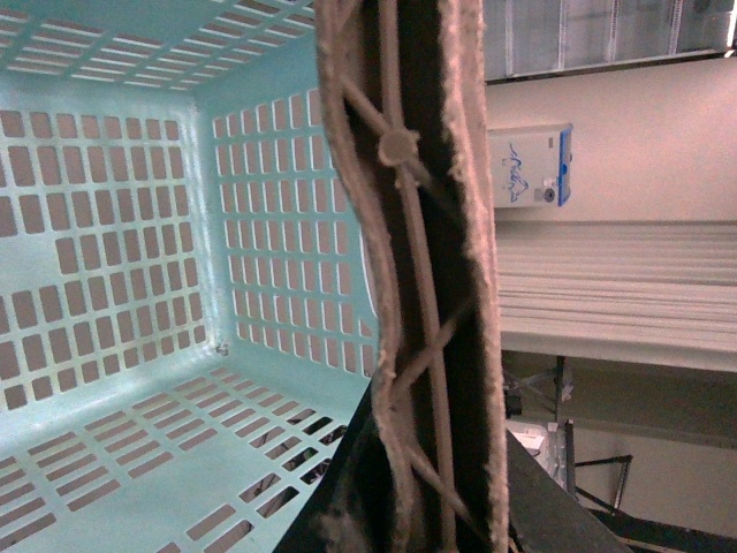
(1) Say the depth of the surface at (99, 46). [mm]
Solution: Around 241 mm.
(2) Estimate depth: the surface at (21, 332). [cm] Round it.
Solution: 28 cm or so.
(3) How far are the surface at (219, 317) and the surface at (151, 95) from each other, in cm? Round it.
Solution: Around 17 cm.
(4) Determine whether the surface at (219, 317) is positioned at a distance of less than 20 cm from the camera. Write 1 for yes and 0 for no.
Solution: 0
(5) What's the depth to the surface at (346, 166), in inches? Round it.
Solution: Its depth is about 3 in.
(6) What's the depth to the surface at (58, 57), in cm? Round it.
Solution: Approximately 24 cm.
